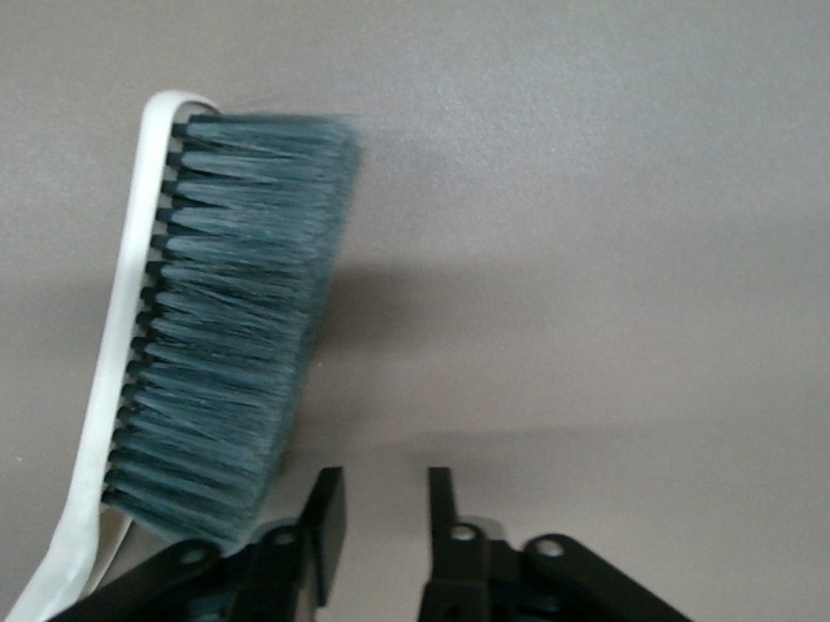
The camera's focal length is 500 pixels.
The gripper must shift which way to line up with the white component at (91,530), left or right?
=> left
